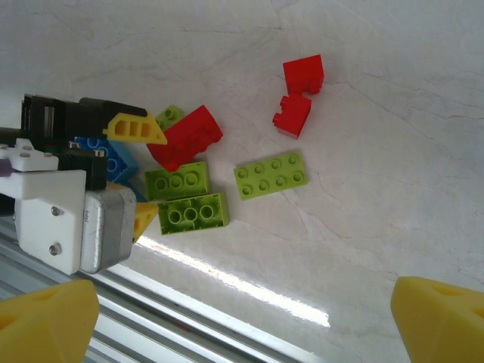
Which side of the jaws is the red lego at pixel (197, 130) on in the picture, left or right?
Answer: Left.
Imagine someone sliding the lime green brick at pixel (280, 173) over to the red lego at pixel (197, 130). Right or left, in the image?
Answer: Left.
